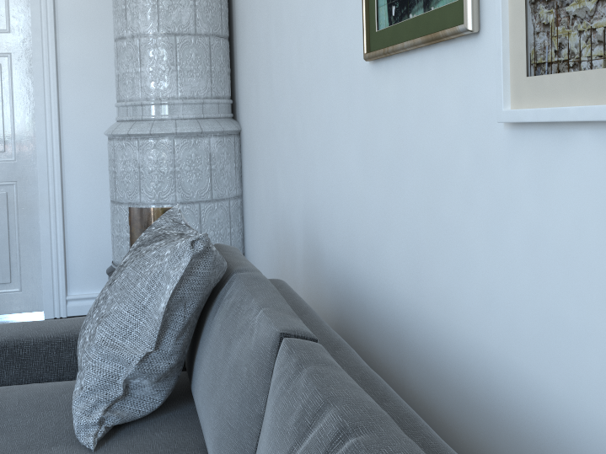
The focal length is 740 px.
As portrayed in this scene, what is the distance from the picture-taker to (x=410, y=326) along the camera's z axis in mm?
1658

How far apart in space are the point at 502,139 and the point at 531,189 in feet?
0.36

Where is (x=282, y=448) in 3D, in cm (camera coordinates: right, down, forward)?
(-3, 30, 105)

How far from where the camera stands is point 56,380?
2.14 m

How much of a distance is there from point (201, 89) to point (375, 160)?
6.61 feet

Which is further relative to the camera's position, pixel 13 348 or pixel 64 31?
pixel 64 31

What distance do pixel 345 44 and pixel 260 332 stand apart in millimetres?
909

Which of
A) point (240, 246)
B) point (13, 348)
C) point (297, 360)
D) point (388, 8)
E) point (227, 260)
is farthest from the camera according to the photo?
point (240, 246)

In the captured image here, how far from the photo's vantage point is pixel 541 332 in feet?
3.72

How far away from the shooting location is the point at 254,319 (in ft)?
4.83

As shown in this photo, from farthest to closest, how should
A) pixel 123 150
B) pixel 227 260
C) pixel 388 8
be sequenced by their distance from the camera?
1. pixel 123 150
2. pixel 227 260
3. pixel 388 8

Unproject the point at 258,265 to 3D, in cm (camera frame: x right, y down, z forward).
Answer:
(-21, 18, 354)

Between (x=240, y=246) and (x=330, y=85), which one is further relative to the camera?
(x=240, y=246)

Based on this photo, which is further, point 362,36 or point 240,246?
point 240,246

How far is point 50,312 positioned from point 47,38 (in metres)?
1.53

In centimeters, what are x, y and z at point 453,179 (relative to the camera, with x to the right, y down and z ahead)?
(28, -9, 138)

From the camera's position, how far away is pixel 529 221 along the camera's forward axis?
1.13m

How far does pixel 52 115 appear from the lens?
13.2 ft

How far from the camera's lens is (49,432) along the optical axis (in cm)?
174

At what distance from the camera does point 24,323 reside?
225 centimetres

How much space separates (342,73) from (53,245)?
265 centimetres

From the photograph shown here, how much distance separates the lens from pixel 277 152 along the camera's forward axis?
2.93 meters

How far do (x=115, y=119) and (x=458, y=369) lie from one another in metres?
3.16
